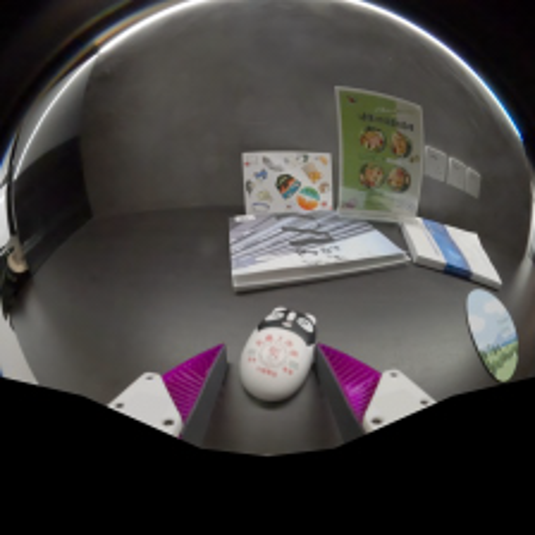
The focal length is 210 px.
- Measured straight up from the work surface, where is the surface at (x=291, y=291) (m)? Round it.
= 0.00
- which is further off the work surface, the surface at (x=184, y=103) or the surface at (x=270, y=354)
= surface at (x=184, y=103)
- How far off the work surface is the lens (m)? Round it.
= 0.19
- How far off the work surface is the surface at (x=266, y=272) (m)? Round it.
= 0.02
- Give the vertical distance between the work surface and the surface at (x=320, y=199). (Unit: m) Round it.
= 0.04
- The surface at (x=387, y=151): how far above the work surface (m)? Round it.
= 0.18
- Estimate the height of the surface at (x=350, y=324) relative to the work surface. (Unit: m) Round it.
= 0.00
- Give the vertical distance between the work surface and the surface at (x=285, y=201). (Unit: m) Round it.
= 0.04
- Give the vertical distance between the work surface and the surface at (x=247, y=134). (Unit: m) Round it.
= 0.20
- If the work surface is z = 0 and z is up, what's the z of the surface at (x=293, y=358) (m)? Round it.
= 0.03
